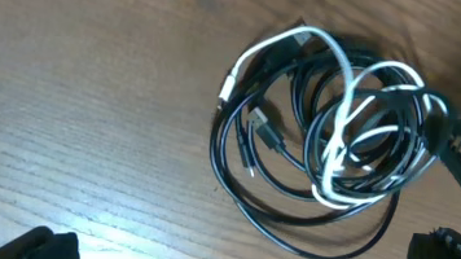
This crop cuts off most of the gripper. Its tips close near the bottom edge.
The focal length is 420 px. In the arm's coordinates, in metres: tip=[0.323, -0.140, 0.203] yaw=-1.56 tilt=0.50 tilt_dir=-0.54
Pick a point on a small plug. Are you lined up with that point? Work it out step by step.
Small plug: pixel (269, 135)
Where the gripper would land: (161, 140)
Gap right in the image ≈ 0.079 m
Gap up in the image ≈ 0.003 m
Image right, in the arm's axes = (cos(yaw), sin(yaw)) = (cos(-1.56), sin(-1.56)) = (0.011, -1.000)
Image up, in the arm's axes = (-sin(yaw), cos(yaw)) = (1.000, 0.011)
Move = gap right × image right + gap up × image up = 0.079 × (0.011, -1.000) + 0.003 × (1.000, 0.011) = (0.004, -0.079) m
Target = tip + move = (0.323, -0.140) + (0.004, -0.079) = (0.327, -0.219) m
Distance to move = √(0.004² + (-0.079)²) = 0.079 m
Lined up (within 0.02 m)? 0.079 ≥ 0.02, so no
